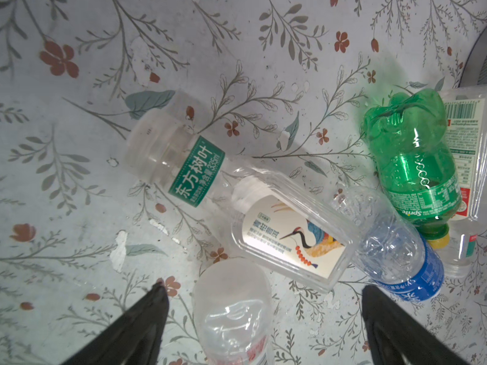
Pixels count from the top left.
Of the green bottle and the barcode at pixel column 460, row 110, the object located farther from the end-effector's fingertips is the barcode.
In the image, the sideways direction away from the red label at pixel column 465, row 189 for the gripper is left.
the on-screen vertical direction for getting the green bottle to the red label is down
